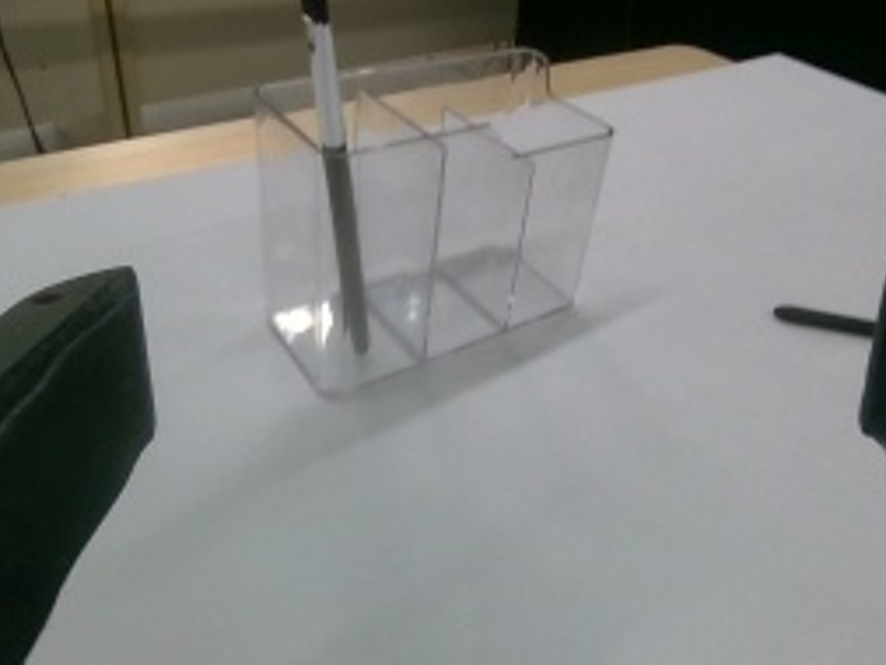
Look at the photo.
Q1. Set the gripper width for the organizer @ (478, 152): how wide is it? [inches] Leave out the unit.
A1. 5.2

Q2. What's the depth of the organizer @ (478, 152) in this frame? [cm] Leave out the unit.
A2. 25.8

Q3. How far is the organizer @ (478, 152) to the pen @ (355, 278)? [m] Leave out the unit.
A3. 0.059

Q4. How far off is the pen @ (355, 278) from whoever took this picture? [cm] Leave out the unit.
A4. 25.6

